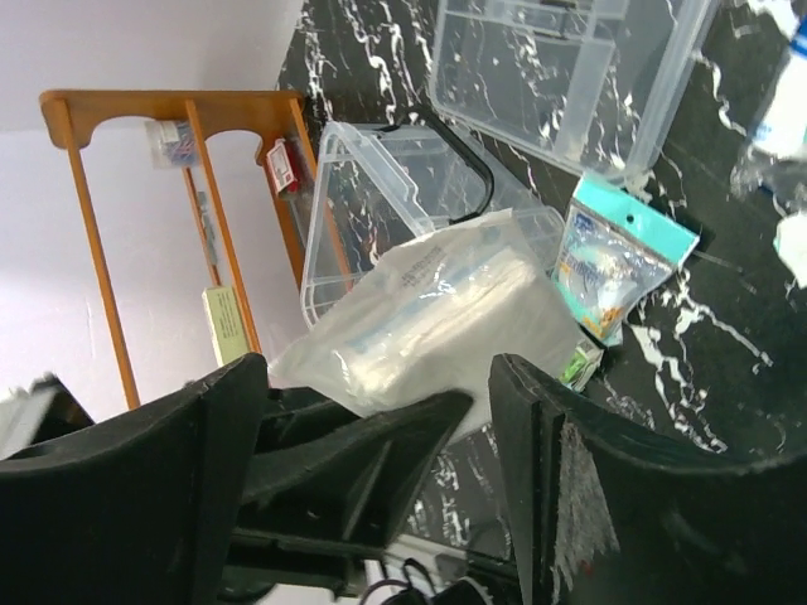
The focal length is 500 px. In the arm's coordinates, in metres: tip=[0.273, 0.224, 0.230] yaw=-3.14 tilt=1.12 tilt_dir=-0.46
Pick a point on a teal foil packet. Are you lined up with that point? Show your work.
Teal foil packet: at (623, 248)
Going straight down, the gripper lands at: (758, 249)
Error right in the picture ≈ -0.064 m
Error up in the picture ≈ -0.018 m
Picture right, in the arm's axes = (cos(yaw), sin(yaw)) = (cos(-3.14), sin(-3.14)) = (-1.000, -0.002)
Picture up, in the arm's axes = (-sin(yaw), cos(yaw)) = (0.002, -1.000)
Move = error right × picture right + error up × picture up = -0.064 × (-1.000, -0.002) + (-0.018) × (0.002, -1.000) = (0.064, 0.018) m
Goal = tip + move = (0.273, 0.224) + (0.064, 0.018) = (0.337, 0.242) m
Distance to move = √(0.064² + 0.018²) = 0.066 m
Lined up (within 0.02 m)? 0.066 ≥ 0.02, so no
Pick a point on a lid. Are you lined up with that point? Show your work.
Lid: at (573, 81)
Going straight down, the gripper lands at: (758, 249)
Error right in the picture ≈ -0.136 m
Error up in the picture ≈ 0.071 m
Picture right, in the arm's axes = (cos(yaw), sin(yaw)) = (cos(-3.14), sin(-3.14)) = (-1.000, -0.002)
Picture up, in the arm's axes = (-sin(yaw), cos(yaw)) = (0.002, -1.000)
Move = error right × picture right + error up × picture up = -0.136 × (-1.000, -0.002) + 0.071 × (0.002, -1.000) = (0.136, -0.071) m
Goal = tip + move = (0.273, 0.224) + (0.136, -0.071) = (0.409, 0.153) m
Distance to move = √(0.136² + (-0.071)²) = 0.153 m
Lined up (within 0.02 m)? 0.153 ≥ 0.02, so no
